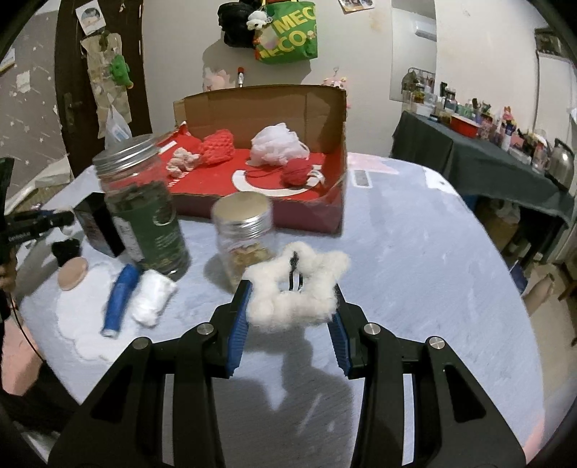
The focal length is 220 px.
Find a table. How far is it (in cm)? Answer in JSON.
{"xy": [414, 252], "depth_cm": 20.7}
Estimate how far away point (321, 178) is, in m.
0.287
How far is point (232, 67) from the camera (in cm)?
109.9
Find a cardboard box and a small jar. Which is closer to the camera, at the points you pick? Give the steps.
Cardboard box: at (335, 118), depth ≈ 37.5 cm
Small jar: at (245, 237), depth ≈ 13.6 cm
Depths: 13.6 < 37.5
Closer: small jar
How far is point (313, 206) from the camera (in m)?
0.202
